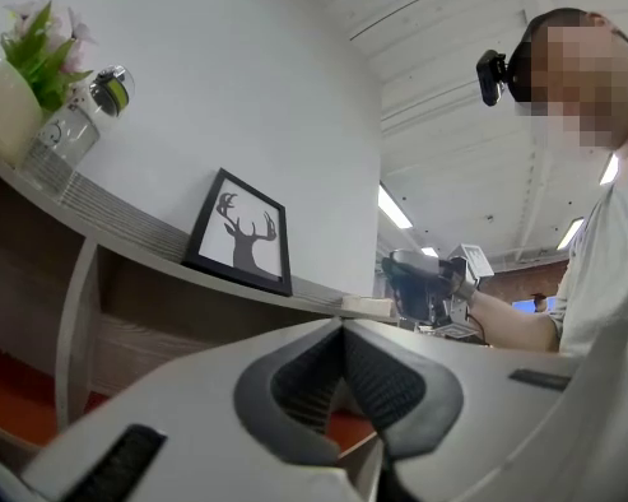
- Report the depth value at pixel (x=493, y=241).
- 2.88 meters
- Report the depth value at pixel (x=287, y=96).
- 0.44 meters
- Report the depth value at pixel (x=455, y=125).
- 1.20 meters
